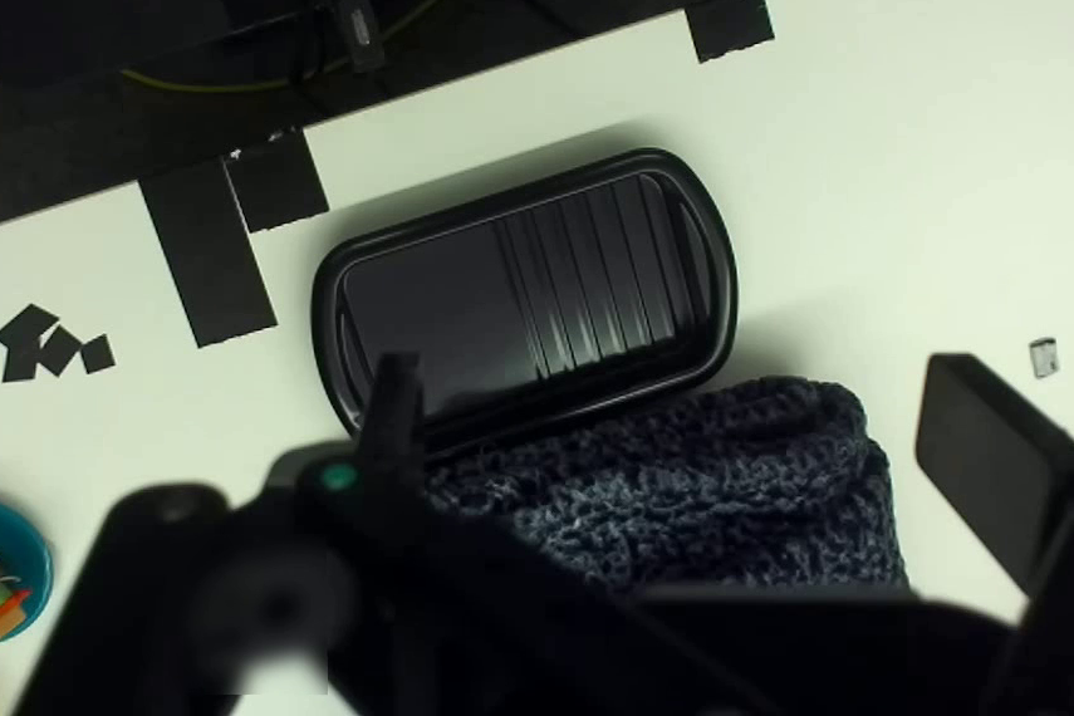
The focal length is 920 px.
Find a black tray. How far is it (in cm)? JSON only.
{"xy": [548, 290], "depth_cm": 58.1}
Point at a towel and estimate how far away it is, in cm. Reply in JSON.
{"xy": [774, 476], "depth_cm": 51.6}
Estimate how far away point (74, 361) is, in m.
0.569
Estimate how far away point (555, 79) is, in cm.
55.8
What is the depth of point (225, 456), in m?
0.590
